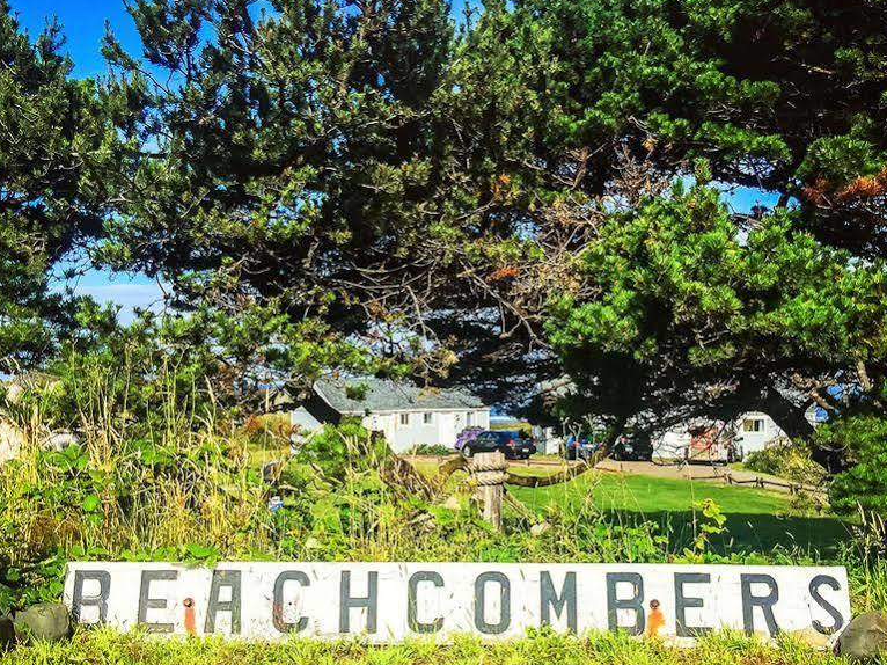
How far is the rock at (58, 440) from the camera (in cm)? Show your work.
Edge pixels: (41, 441), (80, 441)
Actual size ≈ 35.8 cm
Size in pixels = 80 - 41 = 39 px
Focal length ≈ 850 px
Depth = focal length × actual size / size in pixels = 850 × 35.8 / 39 = 780.3 cm
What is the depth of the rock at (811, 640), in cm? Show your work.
Edge pixels: (790, 631), (830, 650)
Actual size ≈ 27.4 cm
Size in pixels = √((830 - 790)² + (650 - 631)²) = 44 px
Depth = focal length × actual size / size in pixels = 850 × 27.4 / 44 = 529.3 cm
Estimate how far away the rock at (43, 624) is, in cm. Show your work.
Edge pixels: (13, 622), (73, 622)
Actual size ≈ 37.2 cm
Size in pixels = 73 - 13 = 60 px
Depth = focal length × actual size / size in pixels = 850 × 37.2 / 60 = 527.0 cm
